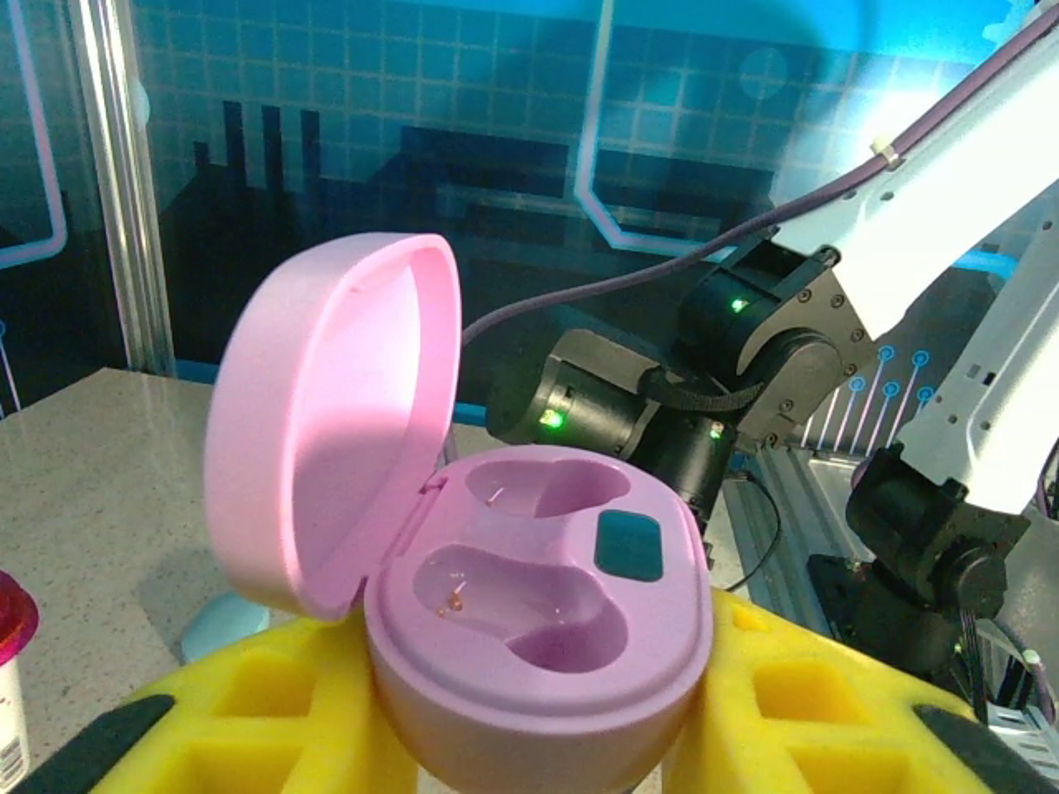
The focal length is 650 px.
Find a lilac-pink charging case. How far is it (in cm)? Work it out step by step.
Pixel: (538, 670)
Edges: (245, 309), (656, 761)
Apparent size = sqrt((656 - 245)**2 + (761 - 309)**2) = 611 px
True size ~ 5.6 cm
Depth = focal length * true size / apparent size = 650 * 5.6 / 611 = 6.0 cm
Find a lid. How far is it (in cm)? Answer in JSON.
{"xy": [336, 381], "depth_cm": 8.3}
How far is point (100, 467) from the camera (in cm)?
56.3
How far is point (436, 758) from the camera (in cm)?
6.5
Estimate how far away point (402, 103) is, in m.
0.648
